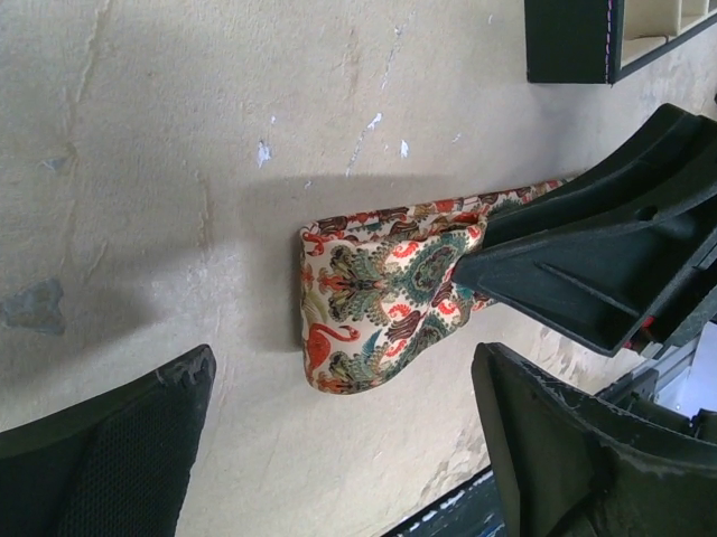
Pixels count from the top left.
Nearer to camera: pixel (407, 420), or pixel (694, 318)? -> Pretty sure it's pixel (694, 318).
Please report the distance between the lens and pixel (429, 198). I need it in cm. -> It's roughly 23.6 cm from the lens.
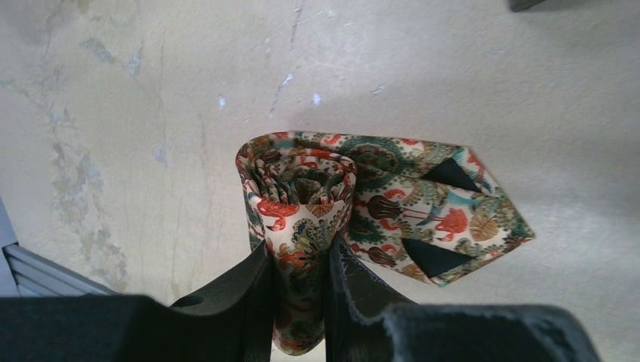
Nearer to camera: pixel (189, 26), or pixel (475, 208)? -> Pretty sure it's pixel (475, 208).
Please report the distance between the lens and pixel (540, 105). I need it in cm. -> It's roughly 13.9 cm from the lens.
